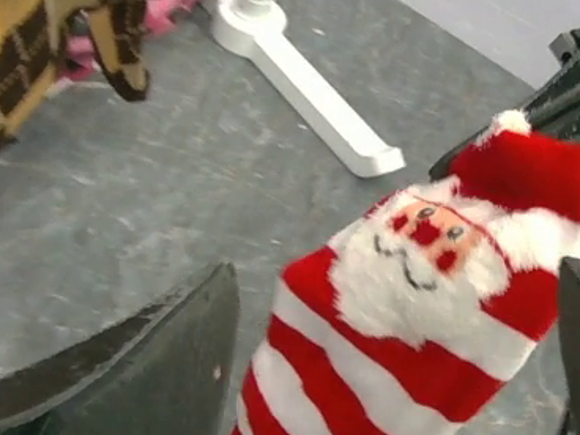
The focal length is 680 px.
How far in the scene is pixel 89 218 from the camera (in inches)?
16.52

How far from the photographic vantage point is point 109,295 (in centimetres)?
38.9

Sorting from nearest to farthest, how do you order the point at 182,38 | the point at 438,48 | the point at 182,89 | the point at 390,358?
the point at 390,358 < the point at 182,89 < the point at 182,38 < the point at 438,48

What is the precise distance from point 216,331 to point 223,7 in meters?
0.471

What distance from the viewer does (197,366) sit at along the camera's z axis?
12.4cm

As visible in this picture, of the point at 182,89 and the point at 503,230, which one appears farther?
the point at 182,89

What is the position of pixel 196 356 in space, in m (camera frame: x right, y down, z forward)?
(-0.016, 0.024, 0.123)

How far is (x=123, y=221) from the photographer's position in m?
0.424

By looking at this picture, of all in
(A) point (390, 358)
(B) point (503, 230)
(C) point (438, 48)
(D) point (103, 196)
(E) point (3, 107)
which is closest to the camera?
(B) point (503, 230)

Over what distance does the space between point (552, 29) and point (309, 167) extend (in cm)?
37.0

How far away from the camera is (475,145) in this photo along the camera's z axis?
7.78 inches

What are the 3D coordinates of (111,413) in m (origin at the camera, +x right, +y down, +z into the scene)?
(-0.022, 0.024, 0.090)

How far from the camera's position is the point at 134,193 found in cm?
44.2

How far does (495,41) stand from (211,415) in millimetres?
691

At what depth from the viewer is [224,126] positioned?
50.8 centimetres

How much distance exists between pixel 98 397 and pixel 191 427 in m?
0.038

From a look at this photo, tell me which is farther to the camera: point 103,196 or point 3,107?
point 103,196

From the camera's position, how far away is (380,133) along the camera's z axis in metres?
0.562

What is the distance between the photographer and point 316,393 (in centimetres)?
22.0

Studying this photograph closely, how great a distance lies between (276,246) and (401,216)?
24.6 centimetres

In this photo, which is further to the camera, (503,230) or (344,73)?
(344,73)

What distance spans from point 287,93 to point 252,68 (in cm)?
4.0

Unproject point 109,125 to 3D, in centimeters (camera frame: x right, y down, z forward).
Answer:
(-11.7, -6.1, 47.3)
